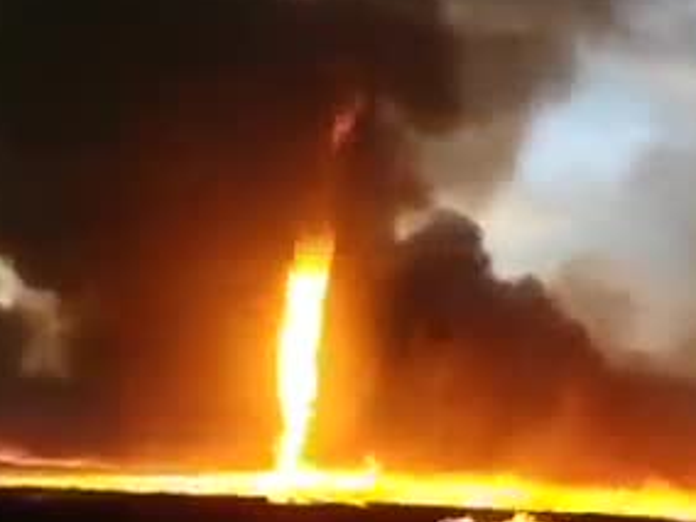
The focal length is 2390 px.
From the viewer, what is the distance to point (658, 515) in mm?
40514

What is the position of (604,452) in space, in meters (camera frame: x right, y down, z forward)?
(5.23, 3.90, 48.94)

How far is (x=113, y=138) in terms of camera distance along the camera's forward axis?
45866 mm

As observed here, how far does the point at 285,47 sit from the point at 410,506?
34.5ft

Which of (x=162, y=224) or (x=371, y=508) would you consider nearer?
(x=371, y=508)

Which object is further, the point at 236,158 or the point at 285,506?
the point at 236,158

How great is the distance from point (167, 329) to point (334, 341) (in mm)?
3602

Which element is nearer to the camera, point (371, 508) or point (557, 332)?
point (371, 508)

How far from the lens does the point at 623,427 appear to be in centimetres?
4874

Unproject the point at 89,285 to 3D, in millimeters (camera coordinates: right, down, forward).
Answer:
(-5019, 475, 46415)

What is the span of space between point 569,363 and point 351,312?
4.58 meters

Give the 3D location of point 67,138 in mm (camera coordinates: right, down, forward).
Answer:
(-5326, -2325, 45300)

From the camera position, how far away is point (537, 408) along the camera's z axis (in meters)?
48.4

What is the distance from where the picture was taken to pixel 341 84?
46201 millimetres

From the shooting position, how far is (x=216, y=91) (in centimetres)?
4573

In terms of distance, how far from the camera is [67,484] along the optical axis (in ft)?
145

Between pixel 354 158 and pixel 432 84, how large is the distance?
6.97 feet

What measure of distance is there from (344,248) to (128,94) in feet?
17.3

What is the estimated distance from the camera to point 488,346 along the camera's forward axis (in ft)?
158

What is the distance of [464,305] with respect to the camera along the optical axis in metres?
47.9

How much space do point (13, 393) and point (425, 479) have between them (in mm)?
8471
